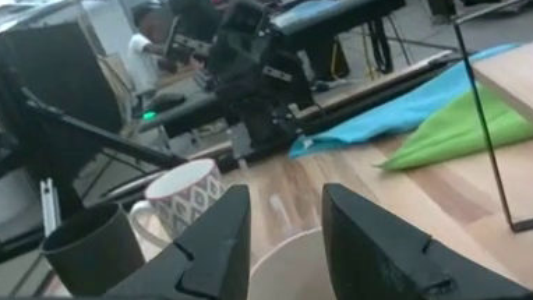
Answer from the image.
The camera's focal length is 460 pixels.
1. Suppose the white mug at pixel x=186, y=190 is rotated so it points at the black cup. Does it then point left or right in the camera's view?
Left
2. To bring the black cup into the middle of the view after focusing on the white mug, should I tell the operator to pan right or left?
Left
